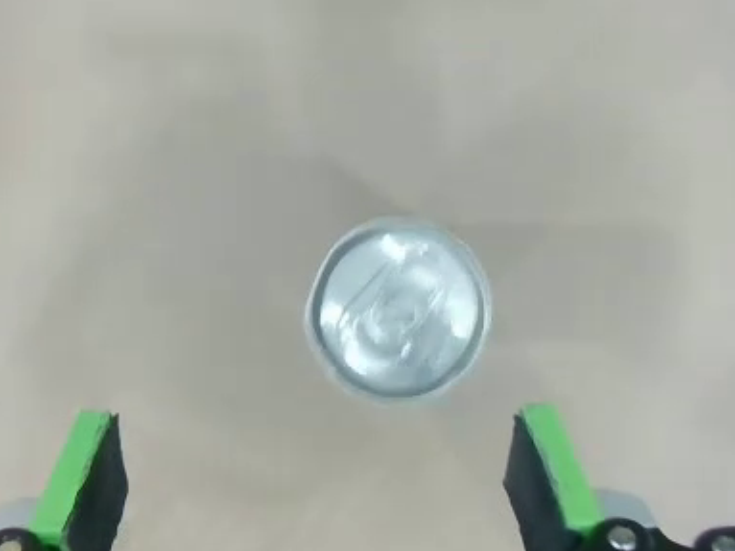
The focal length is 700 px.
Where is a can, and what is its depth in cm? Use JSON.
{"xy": [402, 304], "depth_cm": 19.5}
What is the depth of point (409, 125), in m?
0.325
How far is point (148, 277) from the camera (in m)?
0.359
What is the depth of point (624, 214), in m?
0.296
